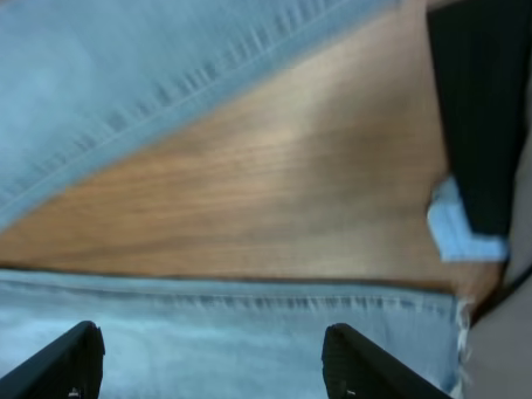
Please tell me the depth of the denim at column 213, row 343 as seen from the camera.
A: 38 cm
B: 20 cm
A

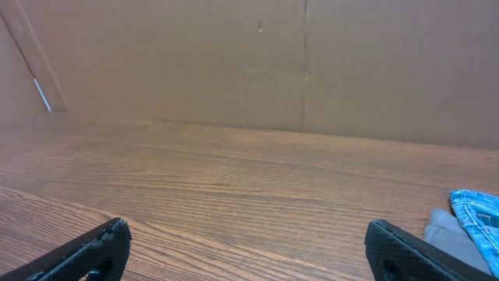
Please tell me the depth of the denim at column 475, row 205 as seen from the camera.
A: 146 cm
B: 33 cm
C: 69 cm
B

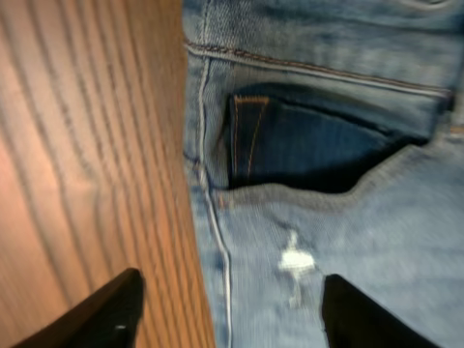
Please tell me the depth of the denim at column 402, row 76 as seen from the camera.
A: 8 cm
B: 13 cm
B

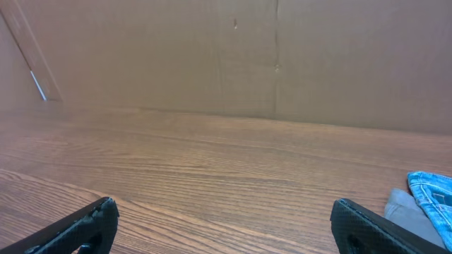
Please tell me the depth of the denim at column 431, row 185 as seen from the camera.
A: 33 cm
B: 18 cm
A

